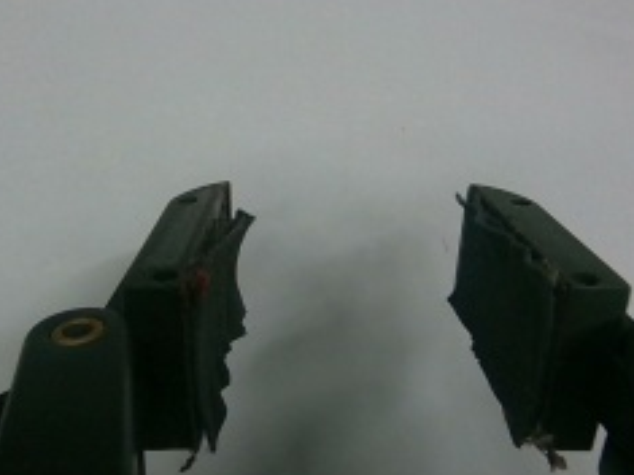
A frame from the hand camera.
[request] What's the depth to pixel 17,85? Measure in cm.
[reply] 15.1 cm.
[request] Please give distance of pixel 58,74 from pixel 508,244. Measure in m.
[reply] 0.127 m.
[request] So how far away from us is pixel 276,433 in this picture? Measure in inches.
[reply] 4.5 in.
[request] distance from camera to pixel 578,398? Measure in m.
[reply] 0.078 m.
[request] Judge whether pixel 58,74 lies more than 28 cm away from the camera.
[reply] Nope.
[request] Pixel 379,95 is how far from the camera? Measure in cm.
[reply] 15.8 cm.
